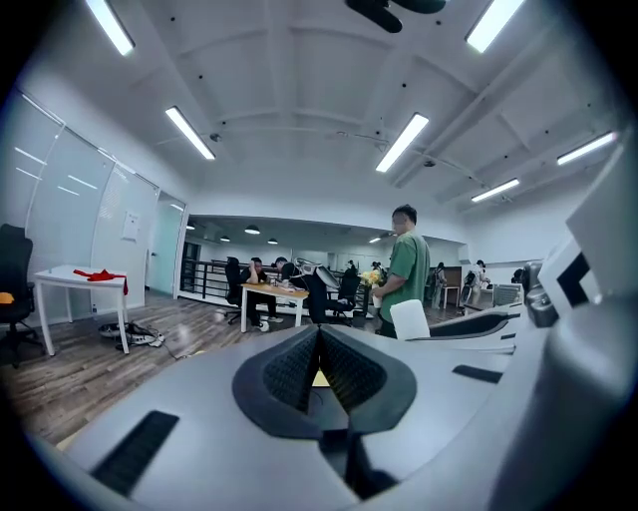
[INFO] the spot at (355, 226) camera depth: 343.1 cm
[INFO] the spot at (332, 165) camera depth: 345.0 cm
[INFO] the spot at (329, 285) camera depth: 216.9 cm
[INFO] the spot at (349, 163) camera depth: 329.7 cm
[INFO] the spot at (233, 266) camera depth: 250.7 cm
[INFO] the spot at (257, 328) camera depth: 223.0 cm
